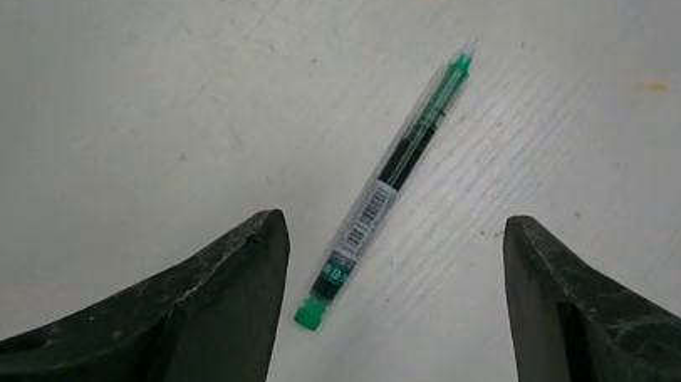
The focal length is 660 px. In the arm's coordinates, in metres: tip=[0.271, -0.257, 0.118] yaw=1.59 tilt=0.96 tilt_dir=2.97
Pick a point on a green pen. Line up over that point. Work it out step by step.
Green pen: pixel (368, 215)
Where the gripper would land: (335, 214)
Gap right in the picture ≈ 0.012 m
Gap up in the picture ≈ 0.000 m
Picture right, in the arm's axes = (cos(yaw), sin(yaw)) = (cos(1.59), sin(1.59)) = (-0.019, 1.000)
Picture up, in the arm's axes = (-sin(yaw), cos(yaw)) = (-1.000, -0.019)
Move = gap right * picture right + gap up * picture up = 0.012 * (-0.019, 1.000) + 0.000 * (-1.000, -0.019) = (0.000, 0.012) m
New position = tip + move = (0.271, -0.257) + (0.000, 0.012) = (0.271, -0.245) m
Length of the move = sqrt(0.000^2 + 0.012^2) = 0.012 m
Already lined up (within 0.02 m)? 0.012 < 0.02, so yes
